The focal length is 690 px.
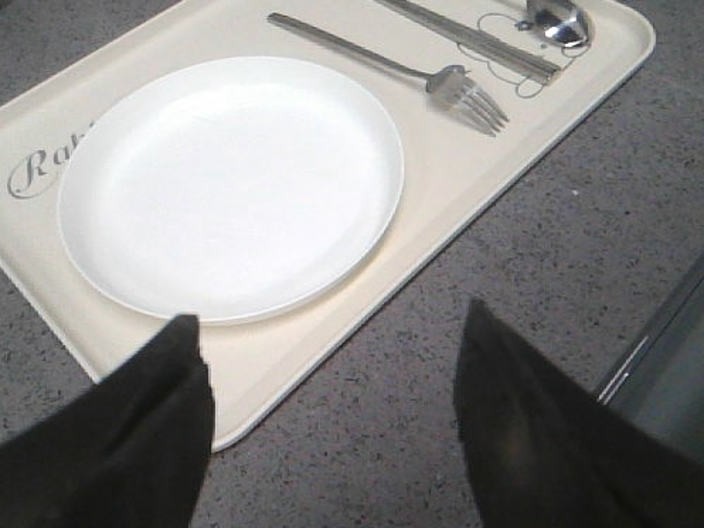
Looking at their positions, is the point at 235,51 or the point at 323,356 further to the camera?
the point at 235,51

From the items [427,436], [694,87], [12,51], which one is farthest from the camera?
[12,51]

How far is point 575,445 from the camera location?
0.264 ft

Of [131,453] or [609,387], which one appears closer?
[131,453]

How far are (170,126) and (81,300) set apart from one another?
0.12 meters

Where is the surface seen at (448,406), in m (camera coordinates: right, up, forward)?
(0.041, -0.061, 0.307)

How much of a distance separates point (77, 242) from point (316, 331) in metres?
0.13

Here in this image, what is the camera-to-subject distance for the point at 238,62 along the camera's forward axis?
1.361 ft

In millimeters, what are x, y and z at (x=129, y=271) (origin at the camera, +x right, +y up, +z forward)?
(-113, -3, 354)

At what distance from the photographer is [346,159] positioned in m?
0.38

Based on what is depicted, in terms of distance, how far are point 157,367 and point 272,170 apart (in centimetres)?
29.9

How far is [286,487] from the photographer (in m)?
0.29

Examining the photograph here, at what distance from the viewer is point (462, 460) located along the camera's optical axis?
0.30 meters

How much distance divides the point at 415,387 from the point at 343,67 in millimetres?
217

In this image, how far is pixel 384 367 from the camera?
32.0 cm

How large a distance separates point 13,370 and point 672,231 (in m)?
0.33

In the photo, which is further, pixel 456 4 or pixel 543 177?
pixel 456 4

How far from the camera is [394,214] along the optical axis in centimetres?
36.6

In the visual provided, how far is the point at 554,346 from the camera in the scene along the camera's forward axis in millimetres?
320

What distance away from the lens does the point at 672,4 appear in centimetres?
44.3

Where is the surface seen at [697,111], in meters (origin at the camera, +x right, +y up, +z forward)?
(0.194, 0.086, 0.392)

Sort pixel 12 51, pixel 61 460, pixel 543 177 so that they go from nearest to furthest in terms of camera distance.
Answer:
pixel 61 460
pixel 543 177
pixel 12 51

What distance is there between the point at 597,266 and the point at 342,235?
0.12m
